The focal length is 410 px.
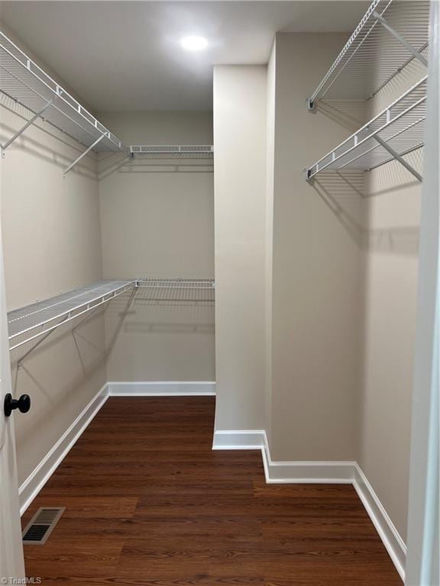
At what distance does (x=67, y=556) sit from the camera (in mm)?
1822

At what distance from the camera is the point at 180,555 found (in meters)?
1.83

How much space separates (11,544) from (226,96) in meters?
2.39

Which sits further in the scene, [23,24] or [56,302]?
[56,302]

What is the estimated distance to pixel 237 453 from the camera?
2693 mm

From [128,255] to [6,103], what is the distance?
5.58ft

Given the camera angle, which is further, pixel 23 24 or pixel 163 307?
pixel 163 307

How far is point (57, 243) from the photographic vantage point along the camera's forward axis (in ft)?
8.50

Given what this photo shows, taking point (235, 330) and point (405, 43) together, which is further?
point (235, 330)

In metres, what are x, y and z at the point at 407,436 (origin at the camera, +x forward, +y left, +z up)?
(1.67, -0.76, -0.58)

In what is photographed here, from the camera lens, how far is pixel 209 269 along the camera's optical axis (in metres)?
3.57

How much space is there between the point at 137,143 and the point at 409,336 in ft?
8.80

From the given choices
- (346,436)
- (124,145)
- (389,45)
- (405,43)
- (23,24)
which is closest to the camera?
(405,43)

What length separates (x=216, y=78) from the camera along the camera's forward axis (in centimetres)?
248

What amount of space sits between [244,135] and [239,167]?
0.63ft

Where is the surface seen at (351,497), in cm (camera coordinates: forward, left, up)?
(221, -70, -110)

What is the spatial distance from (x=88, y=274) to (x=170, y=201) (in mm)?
928

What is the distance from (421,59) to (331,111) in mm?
1280

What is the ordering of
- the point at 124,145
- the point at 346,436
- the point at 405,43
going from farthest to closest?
the point at 124,145
the point at 346,436
the point at 405,43

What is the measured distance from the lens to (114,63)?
2.41 metres

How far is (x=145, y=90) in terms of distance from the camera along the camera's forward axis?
288 centimetres

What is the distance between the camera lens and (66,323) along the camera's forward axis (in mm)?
2732

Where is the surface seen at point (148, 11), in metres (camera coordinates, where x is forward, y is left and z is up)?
(1.83, 0.32, 1.25)
